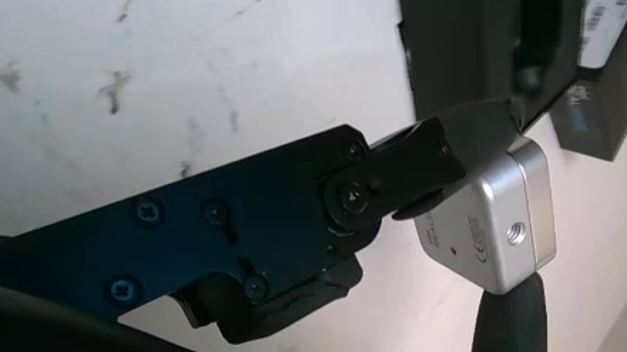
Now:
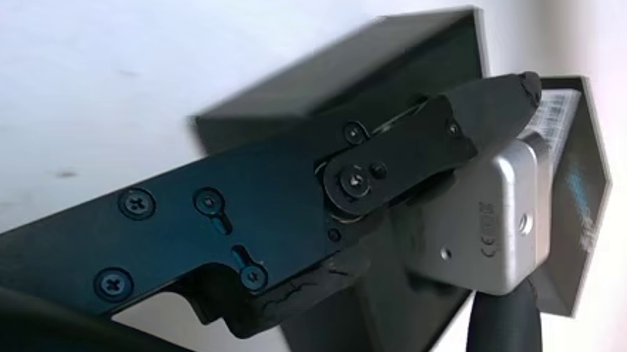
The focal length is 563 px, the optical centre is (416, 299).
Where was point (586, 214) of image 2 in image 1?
out of view
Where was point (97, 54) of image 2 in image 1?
out of view
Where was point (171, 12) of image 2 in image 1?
out of view
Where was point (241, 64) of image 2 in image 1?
out of view
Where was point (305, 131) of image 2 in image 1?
on the gripper
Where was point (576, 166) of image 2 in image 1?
out of view
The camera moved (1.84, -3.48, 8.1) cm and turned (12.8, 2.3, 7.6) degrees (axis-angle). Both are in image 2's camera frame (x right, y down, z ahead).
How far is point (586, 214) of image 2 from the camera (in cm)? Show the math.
In image 1: out of view, so can't triangulate
Estimated depth ~ 30.5 cm
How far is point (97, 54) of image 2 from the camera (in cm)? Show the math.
In image 1: out of view, so can't triangulate
Estimated depth ~ 11.5 cm
